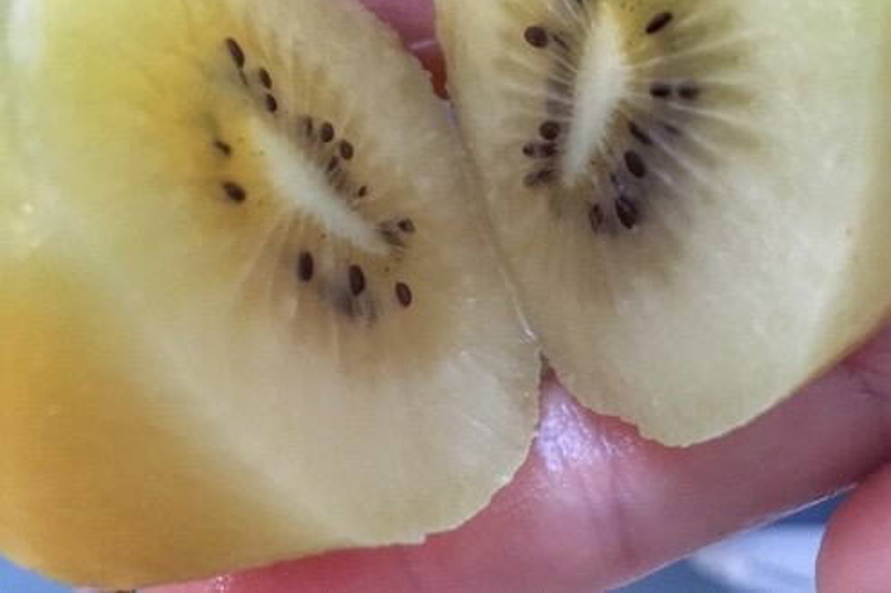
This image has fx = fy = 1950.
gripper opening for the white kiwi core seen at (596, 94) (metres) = 0.004
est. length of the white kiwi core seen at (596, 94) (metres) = 0.013
